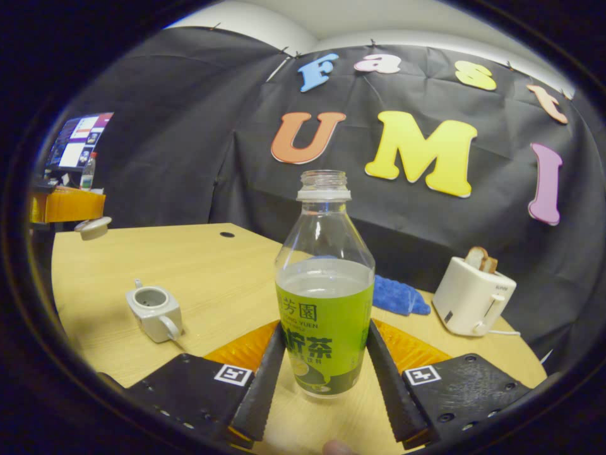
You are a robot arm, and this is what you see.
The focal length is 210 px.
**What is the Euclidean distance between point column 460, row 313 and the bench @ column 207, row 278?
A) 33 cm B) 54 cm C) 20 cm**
B

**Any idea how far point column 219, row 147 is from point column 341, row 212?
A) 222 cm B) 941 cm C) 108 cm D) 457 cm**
C

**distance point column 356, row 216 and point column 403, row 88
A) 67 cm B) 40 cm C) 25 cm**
A

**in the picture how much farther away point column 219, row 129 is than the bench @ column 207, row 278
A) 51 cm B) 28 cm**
A

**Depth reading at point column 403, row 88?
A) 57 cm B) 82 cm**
A

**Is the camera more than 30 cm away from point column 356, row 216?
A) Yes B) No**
A

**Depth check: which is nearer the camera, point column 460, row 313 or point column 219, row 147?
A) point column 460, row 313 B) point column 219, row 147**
A

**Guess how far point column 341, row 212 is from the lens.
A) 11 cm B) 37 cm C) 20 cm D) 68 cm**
A

